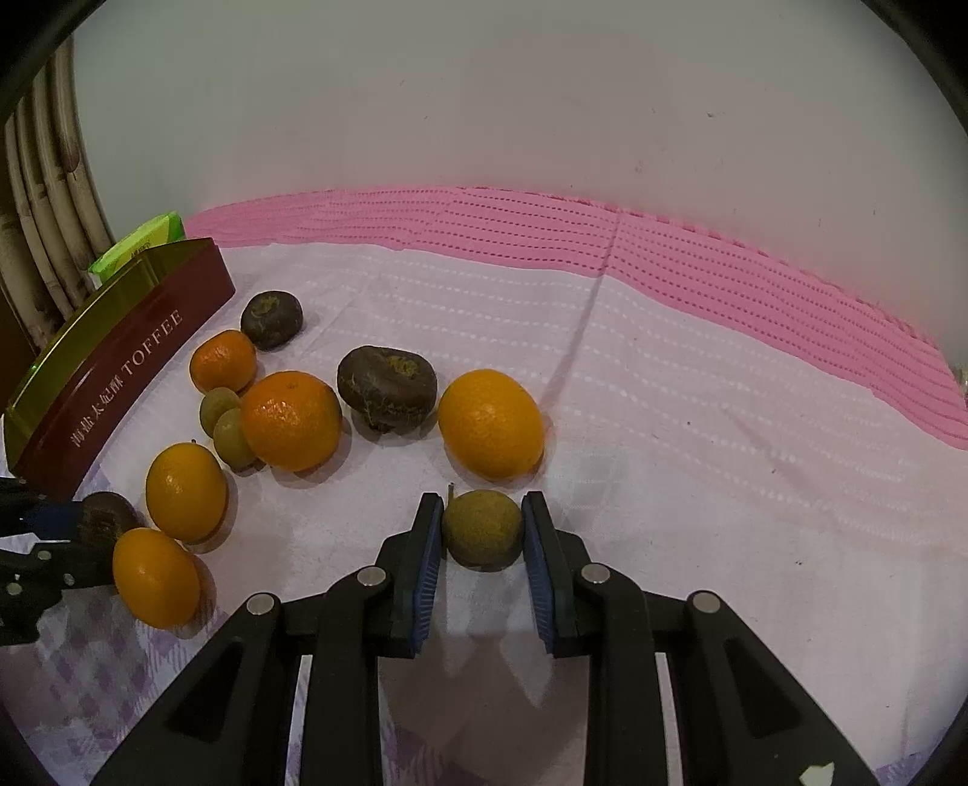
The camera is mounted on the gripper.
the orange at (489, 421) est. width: 0.03 m
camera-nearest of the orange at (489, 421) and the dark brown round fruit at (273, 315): the orange
